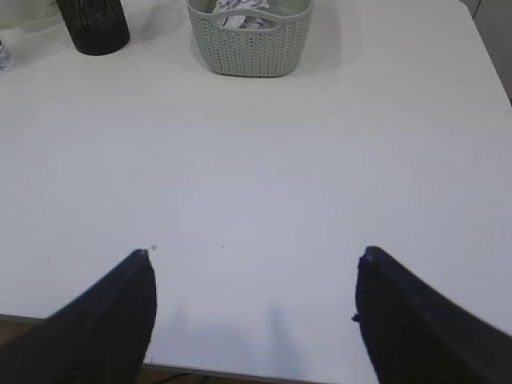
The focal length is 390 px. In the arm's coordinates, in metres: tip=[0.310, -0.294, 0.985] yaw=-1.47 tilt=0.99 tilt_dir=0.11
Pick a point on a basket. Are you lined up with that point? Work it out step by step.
Basket: pixel (249, 36)
Spot straight below the gripper: (251, 362)
Error right in the picture ≈ 0.000 m
Error up in the picture ≈ 0.345 m
Picture right, in the arm's axes = (cos(yaw), sin(yaw)) = (cos(-1.47), sin(-1.47)) = (0.101, -0.995)
Picture up, in the arm's axes = (-sin(yaw), cos(yaw)) = (0.995, 0.101)
Move = error right × picture right + error up × picture up = 0.000 × (0.101, -0.995) + 0.345 × (0.995, 0.101) = (0.343, 0.035) m
New position = tip + move = (0.310, -0.294) + (0.343, 0.035) = (0.653, -0.259) m
Distance to move = √(0.343² + 0.035²) = 0.345 m
Lined up (within 0.02 m)? 0.345 ≥ 0.02, so no
